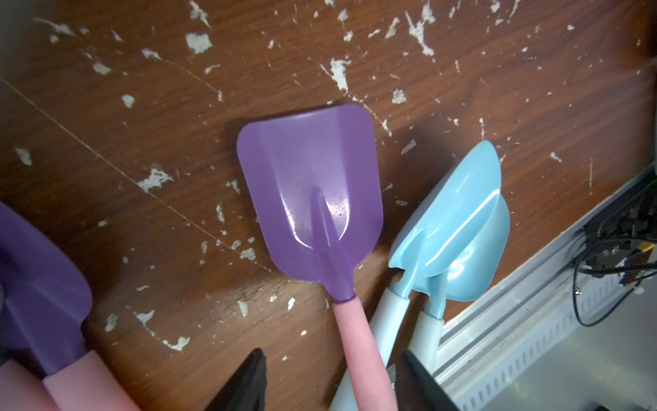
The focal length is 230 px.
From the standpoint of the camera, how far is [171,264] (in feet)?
0.392

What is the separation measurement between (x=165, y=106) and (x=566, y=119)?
296 mm

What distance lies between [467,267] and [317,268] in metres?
0.116

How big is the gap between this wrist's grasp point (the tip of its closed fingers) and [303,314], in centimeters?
6.0

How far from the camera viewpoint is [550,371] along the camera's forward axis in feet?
0.905

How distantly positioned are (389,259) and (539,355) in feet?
0.877

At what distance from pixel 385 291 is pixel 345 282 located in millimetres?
38

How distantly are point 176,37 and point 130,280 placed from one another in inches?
4.30

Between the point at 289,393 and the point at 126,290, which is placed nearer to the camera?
the point at 126,290

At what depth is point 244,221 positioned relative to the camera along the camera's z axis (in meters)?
0.127

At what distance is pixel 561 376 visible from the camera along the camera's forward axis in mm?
286

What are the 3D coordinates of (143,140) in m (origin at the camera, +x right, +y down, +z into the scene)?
(-0.084, -0.031, 0.105)

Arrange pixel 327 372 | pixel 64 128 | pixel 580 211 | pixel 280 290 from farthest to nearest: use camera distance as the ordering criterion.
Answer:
pixel 580 211
pixel 327 372
pixel 280 290
pixel 64 128

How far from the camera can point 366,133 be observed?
5.39 inches

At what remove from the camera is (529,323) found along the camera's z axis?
24.6cm

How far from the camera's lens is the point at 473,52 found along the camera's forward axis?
0.498 ft

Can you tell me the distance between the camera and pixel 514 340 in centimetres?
24.3

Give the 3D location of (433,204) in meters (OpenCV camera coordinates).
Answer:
(0.061, -0.005, 0.134)

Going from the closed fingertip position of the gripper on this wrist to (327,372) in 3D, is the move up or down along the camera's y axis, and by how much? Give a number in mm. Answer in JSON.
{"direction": "down", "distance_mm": 59}

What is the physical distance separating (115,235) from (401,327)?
18.9 centimetres

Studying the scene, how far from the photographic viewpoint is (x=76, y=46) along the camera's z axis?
9.1 cm

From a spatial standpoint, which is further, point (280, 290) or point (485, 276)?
point (485, 276)

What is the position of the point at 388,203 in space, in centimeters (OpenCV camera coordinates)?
(4.0, -0.6, 15.4)

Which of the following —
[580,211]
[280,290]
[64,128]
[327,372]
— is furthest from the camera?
[580,211]

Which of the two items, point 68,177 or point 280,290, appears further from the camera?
point 280,290

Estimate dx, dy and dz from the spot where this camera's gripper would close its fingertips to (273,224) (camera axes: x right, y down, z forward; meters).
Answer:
(-0.031, -0.045, 0.036)

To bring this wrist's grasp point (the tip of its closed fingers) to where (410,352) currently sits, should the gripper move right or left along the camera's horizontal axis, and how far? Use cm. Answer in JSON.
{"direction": "right", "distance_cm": 3.2}
